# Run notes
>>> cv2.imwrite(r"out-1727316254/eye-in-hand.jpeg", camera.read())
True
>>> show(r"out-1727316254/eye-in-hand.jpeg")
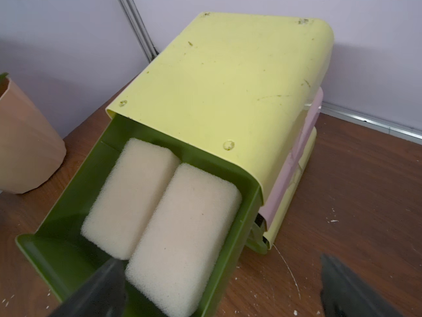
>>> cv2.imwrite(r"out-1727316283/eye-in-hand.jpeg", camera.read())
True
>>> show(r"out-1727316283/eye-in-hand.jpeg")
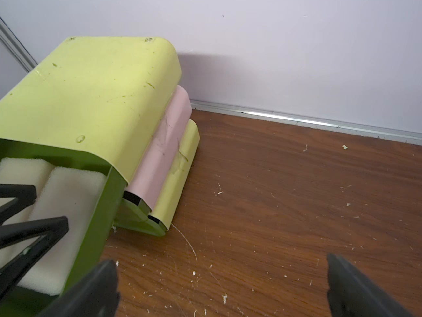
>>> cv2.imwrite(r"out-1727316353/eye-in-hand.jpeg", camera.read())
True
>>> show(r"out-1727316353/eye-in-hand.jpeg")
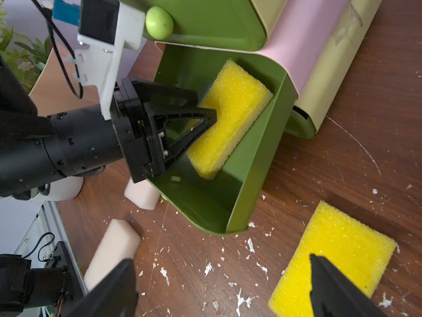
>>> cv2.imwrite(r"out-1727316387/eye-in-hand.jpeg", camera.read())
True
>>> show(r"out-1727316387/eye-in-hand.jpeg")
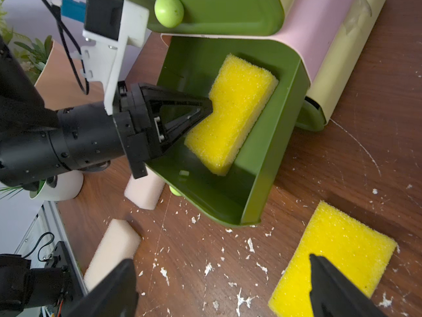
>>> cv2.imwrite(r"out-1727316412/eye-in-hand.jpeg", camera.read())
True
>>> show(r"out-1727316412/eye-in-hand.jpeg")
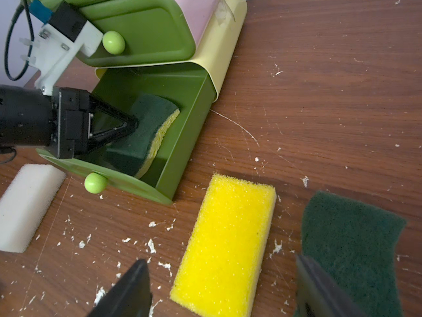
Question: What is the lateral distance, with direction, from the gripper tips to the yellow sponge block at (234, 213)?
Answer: 0.019 meters right

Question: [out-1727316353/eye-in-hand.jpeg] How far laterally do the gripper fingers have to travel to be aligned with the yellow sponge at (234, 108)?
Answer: 0.021 meters right

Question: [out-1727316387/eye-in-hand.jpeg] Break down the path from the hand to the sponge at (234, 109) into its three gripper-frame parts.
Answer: 0.021 meters right; 0.010 meters up; 0.178 meters forward

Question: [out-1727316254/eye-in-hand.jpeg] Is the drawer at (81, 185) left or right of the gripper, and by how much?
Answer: 0.154 meters left

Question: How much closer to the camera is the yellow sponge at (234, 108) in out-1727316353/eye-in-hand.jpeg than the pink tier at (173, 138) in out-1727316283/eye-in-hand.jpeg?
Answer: 0.116 meters

